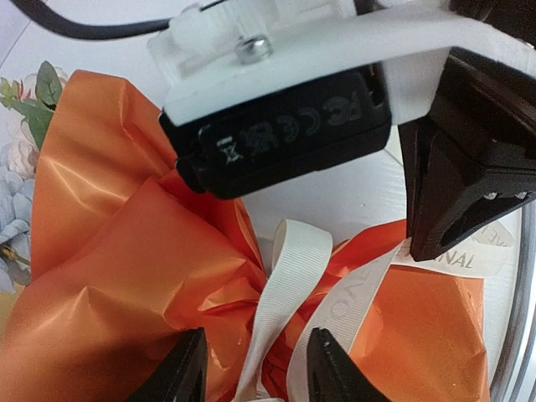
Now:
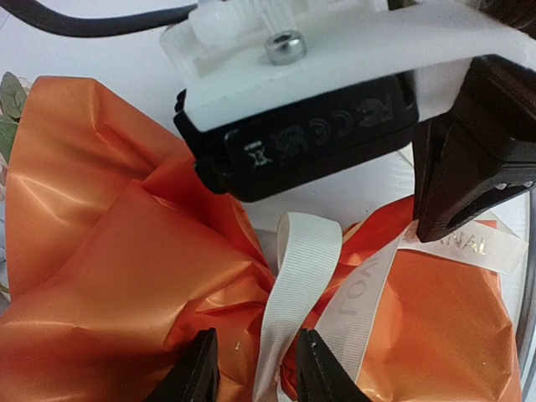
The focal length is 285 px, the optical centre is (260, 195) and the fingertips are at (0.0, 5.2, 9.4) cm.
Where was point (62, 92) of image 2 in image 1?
[95, 88]
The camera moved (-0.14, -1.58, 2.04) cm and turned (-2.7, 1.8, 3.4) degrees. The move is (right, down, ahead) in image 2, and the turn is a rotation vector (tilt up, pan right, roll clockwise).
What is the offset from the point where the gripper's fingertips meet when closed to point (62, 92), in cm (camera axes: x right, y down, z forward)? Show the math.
Same point in image 1: (95, 88)
Lens distortion: too large to triangulate
Depth by eye ≈ 13.1 cm
Right of the camera ≈ -11.6 cm
Down from the camera ≈ -6.0 cm
From the fingertips = (right, down, depth) - fingertips = (-11.6, -6.0, 13.1) - (0.0, 5.2, 9.4) = (-11.6, -11.2, 3.7) cm
Would closing now pinch that exact spot? no
